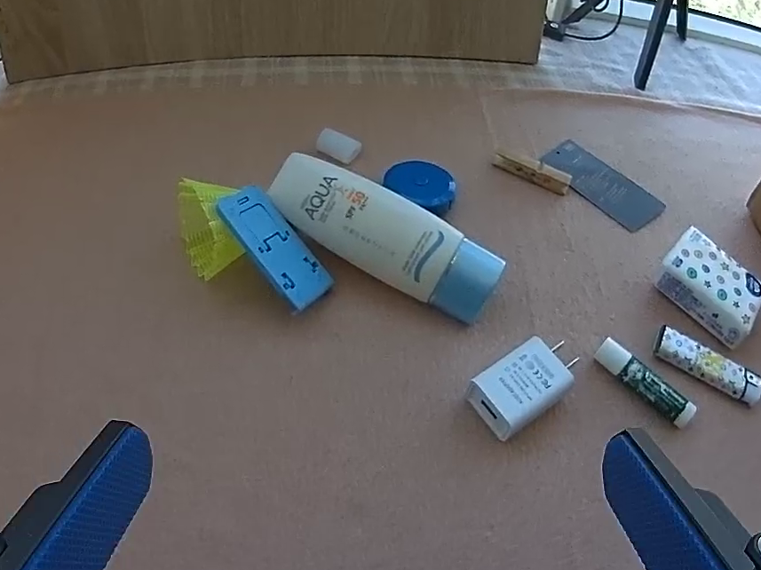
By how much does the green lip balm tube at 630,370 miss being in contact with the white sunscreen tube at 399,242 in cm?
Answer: about 7.1 cm
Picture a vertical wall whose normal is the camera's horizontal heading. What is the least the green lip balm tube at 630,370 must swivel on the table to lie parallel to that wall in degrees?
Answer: about 45 deg
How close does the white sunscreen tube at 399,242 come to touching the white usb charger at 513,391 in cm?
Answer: about 3.2 cm
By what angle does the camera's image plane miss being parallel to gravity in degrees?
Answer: about 54 deg
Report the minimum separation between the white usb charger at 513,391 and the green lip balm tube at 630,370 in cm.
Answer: about 2.8 cm
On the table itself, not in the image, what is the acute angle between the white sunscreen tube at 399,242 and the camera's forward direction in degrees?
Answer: about 68 deg
